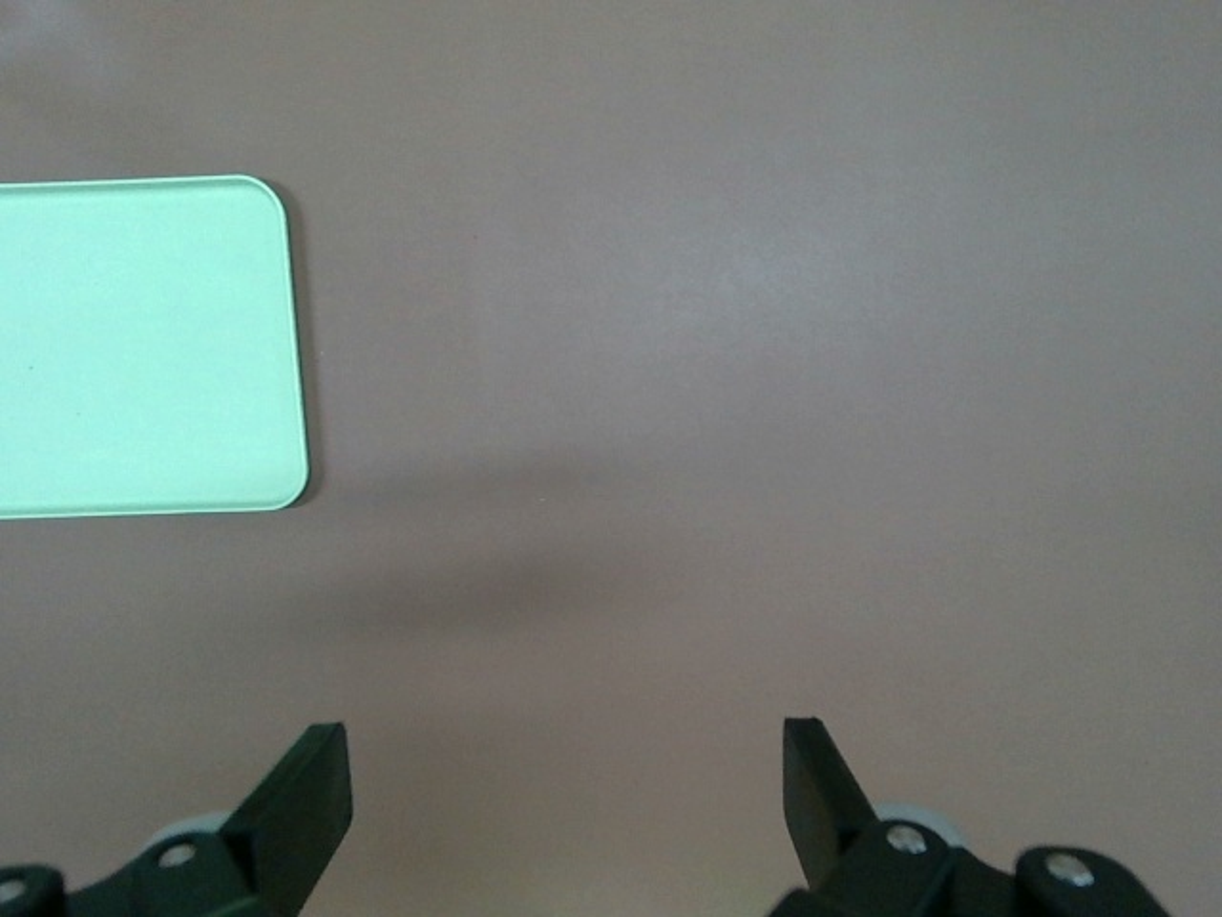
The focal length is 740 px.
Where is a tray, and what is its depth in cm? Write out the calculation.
Position in the image: (149, 373)
Edge pixels: (144, 180), (154, 512)
Size in pixels = sqrt((154 - 144)**2 + (512 - 180)**2) = 332 px
Actual size ~ 26.7 cm
Distance from the camera = focal length * actual size / size in pixels = 740 * 26.7 / 332 = 59.5 cm
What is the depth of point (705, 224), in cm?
57.6
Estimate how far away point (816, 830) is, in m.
0.12
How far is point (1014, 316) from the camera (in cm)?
58.1
